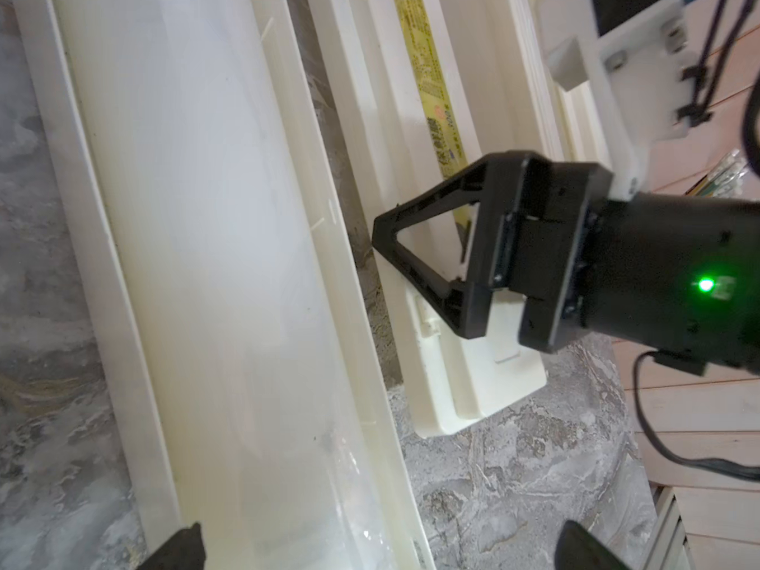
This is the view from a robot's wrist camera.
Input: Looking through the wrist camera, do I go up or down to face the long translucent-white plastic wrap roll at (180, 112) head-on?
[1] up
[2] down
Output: [1] up
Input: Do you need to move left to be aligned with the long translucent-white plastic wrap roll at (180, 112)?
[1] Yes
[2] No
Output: [1] Yes
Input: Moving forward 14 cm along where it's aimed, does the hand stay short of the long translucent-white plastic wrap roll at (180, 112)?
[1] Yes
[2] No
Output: [2] No
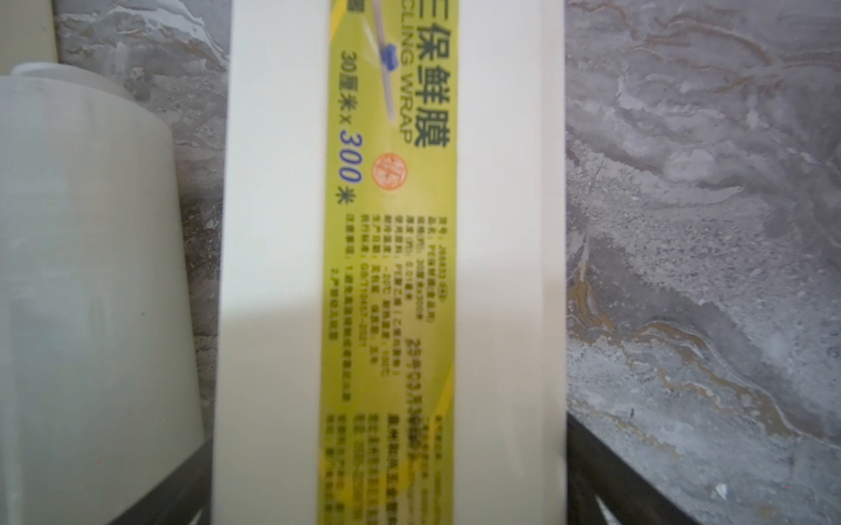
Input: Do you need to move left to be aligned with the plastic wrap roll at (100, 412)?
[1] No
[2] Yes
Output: [2] Yes
